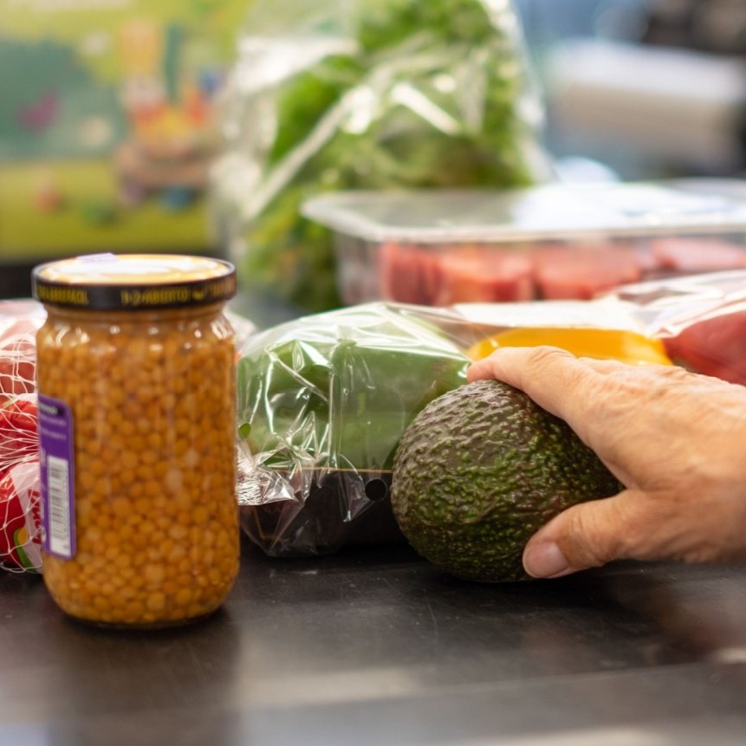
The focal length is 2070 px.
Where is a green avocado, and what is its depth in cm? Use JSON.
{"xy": [488, 479], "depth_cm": 77.1}
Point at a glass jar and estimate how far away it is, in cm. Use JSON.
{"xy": [138, 436], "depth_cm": 71.3}
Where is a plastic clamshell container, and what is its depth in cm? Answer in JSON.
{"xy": [561, 237], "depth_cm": 104.3}
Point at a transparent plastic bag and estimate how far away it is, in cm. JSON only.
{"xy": [428, 353], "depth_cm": 84.9}
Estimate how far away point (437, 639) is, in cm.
73.6
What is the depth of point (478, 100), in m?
1.19
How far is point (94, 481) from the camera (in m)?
0.71
